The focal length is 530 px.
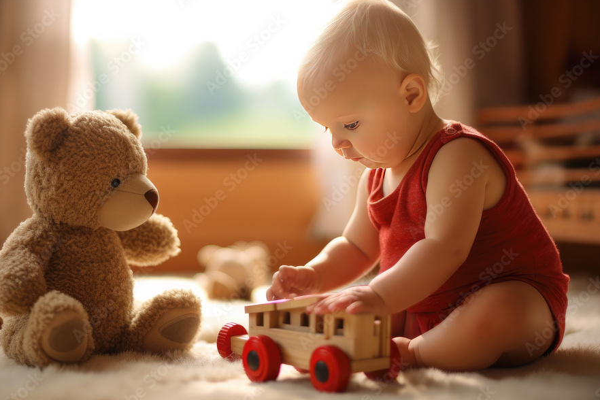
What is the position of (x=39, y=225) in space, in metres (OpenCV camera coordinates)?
(-0.38, 0.04, 0.75)

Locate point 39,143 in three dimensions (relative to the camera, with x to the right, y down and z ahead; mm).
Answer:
(-366, -79, 728)

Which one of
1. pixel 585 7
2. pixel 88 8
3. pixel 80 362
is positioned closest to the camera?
pixel 80 362

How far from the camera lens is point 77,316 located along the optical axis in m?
0.67

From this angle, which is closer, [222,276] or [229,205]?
[222,276]

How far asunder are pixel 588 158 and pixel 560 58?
0.78 m

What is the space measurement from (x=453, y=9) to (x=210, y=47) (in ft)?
3.31

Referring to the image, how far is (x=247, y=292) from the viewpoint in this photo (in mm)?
1464

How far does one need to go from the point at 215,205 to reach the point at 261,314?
4.67 ft

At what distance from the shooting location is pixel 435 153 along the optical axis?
759mm

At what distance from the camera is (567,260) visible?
2.18 meters

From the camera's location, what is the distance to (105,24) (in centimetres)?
208

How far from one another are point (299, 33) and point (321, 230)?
813 millimetres

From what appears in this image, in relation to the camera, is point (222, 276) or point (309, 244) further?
point (309, 244)

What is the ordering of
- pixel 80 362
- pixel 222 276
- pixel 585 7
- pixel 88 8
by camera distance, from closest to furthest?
1. pixel 80 362
2. pixel 222 276
3. pixel 88 8
4. pixel 585 7

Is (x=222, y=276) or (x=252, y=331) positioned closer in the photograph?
(x=252, y=331)

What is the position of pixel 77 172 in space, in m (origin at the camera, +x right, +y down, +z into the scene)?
(-0.32, -0.04, 0.74)

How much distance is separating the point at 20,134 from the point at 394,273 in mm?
1623

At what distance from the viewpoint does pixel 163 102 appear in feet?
7.35

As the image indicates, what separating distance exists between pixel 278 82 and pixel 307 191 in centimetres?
50

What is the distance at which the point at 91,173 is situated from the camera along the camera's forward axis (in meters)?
0.75

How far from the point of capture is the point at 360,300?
0.62m

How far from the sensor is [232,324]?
2.57 ft
